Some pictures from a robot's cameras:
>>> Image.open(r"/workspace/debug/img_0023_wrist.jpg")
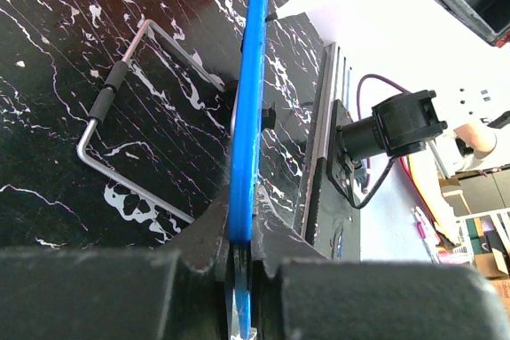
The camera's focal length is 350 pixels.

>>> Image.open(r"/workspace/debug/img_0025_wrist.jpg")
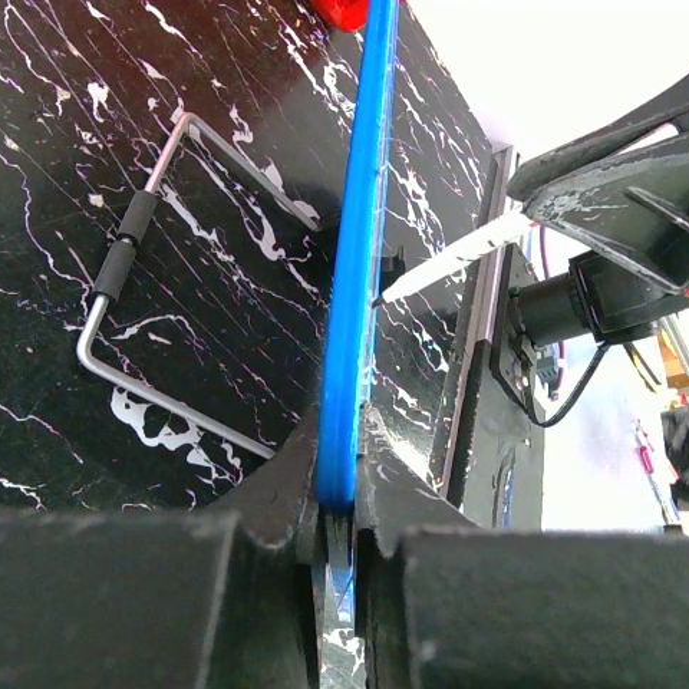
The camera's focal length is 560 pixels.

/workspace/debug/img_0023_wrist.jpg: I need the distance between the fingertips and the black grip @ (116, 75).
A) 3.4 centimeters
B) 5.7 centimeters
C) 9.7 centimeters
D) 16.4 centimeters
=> D)
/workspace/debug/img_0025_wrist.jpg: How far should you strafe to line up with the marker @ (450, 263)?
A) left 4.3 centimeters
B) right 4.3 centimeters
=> B)
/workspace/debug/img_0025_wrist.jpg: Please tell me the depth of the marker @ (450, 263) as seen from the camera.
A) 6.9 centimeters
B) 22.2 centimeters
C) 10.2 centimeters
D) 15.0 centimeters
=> B)
